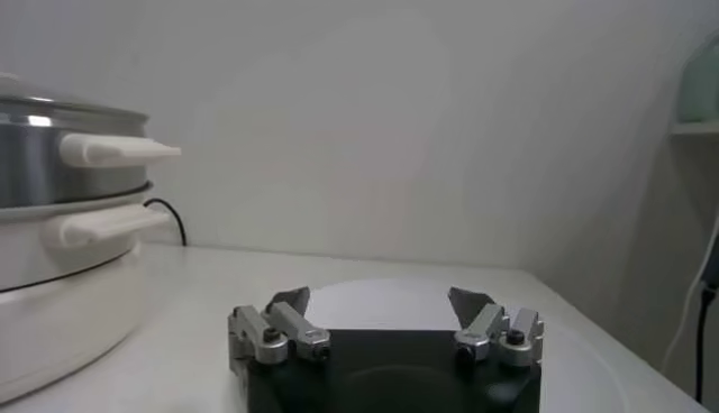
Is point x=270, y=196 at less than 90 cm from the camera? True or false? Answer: True.
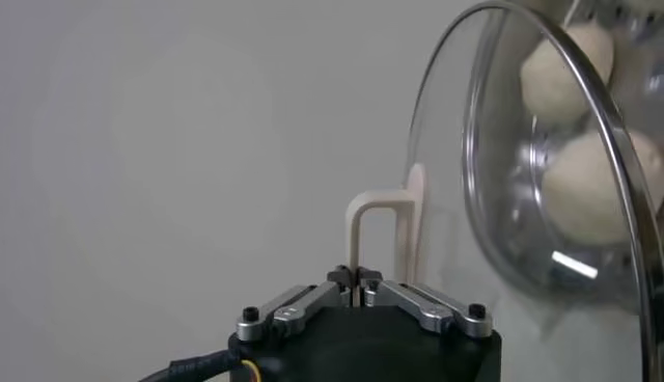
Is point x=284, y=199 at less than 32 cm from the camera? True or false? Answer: False.
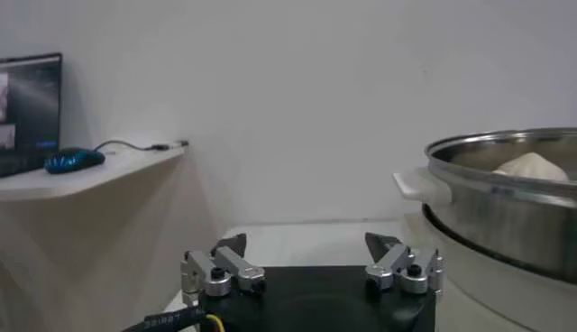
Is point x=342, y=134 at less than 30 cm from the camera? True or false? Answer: False.
